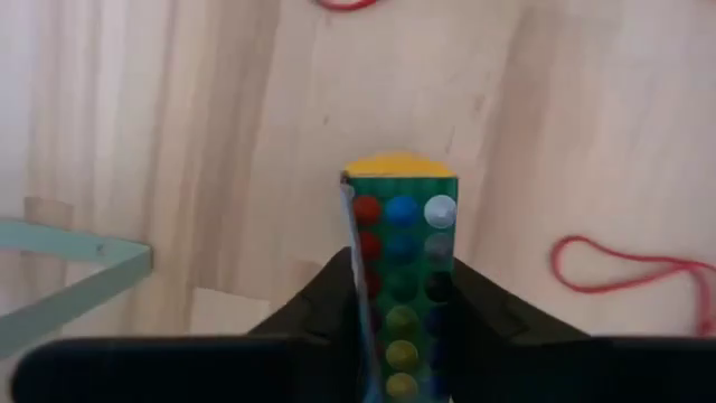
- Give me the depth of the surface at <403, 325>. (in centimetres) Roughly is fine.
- 8 centimetres
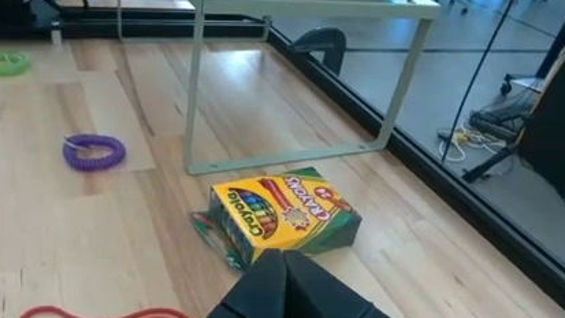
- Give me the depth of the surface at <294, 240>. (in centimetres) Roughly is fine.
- 31 centimetres
